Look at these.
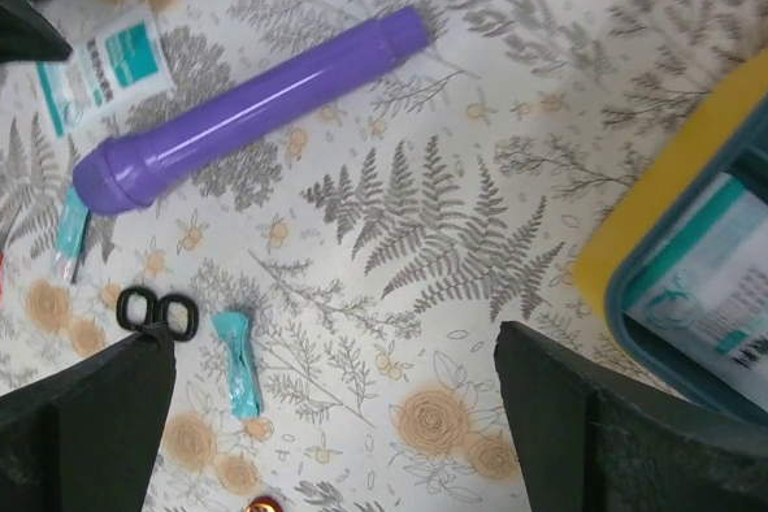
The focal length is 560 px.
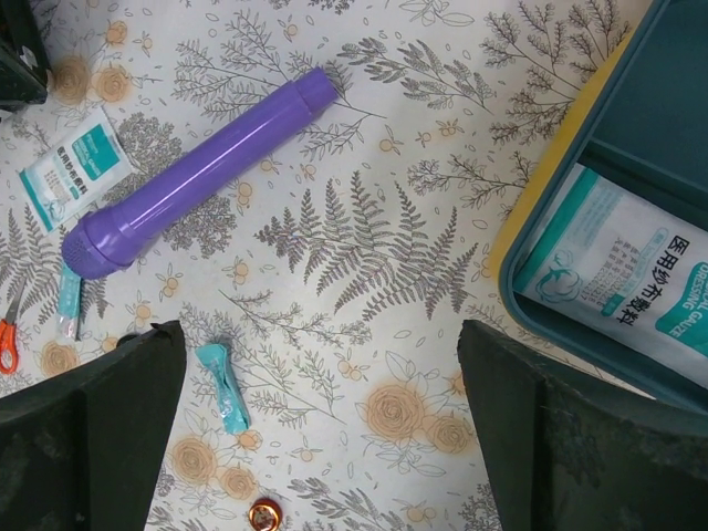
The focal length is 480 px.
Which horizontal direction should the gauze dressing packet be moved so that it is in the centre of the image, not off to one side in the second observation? Left
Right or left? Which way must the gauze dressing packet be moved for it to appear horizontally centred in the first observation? Left
